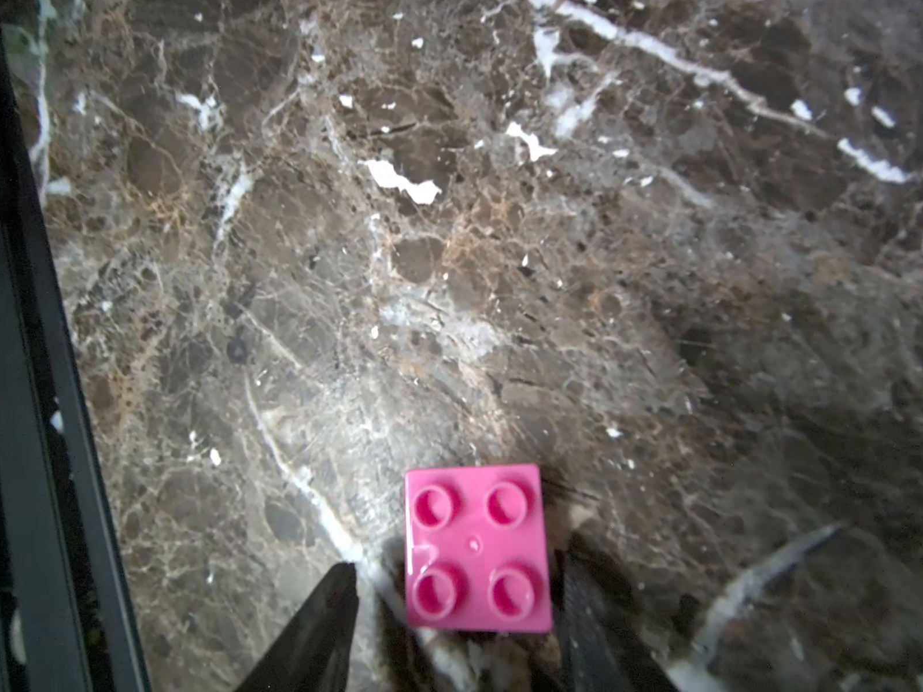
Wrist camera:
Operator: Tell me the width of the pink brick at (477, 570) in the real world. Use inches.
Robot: 1.2in
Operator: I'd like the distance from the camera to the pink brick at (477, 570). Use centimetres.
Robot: 8.3cm
